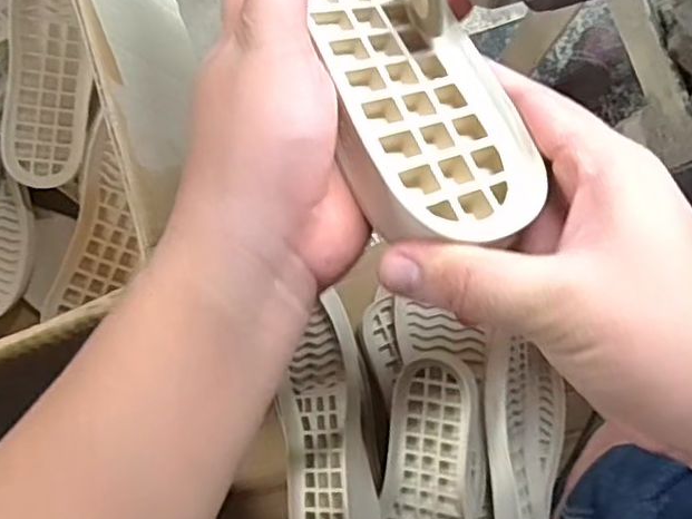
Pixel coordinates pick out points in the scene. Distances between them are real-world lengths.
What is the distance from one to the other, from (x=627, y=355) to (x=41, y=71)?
2.089 feet

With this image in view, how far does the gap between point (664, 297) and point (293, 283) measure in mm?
128

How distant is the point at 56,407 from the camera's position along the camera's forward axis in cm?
24.4

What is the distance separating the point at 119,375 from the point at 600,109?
0.736 m

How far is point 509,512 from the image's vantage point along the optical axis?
690 mm

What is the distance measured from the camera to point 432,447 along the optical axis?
2.284 feet

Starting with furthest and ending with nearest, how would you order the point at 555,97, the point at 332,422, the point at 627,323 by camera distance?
the point at 332,422
the point at 555,97
the point at 627,323

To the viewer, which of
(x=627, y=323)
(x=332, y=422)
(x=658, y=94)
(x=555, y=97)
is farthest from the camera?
(x=332, y=422)

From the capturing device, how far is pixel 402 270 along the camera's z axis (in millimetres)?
265

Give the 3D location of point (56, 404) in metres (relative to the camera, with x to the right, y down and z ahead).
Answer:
(-0.095, 0.047, 0.244)

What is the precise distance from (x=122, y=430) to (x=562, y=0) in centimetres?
23.6

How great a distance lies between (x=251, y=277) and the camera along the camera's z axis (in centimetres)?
25.0

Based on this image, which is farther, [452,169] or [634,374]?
[452,169]

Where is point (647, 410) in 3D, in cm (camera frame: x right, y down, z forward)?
(10.1, 4.9, 24.3)

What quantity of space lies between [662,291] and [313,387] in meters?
0.526

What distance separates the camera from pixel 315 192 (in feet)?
0.847

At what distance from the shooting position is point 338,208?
0.273 m

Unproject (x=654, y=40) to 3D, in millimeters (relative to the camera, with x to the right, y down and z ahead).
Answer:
(211, -150, 469)

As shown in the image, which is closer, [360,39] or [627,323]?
[627,323]

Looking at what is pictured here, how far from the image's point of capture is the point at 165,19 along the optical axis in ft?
1.618

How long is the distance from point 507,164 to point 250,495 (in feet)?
2.006

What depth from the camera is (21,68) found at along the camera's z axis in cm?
67.5
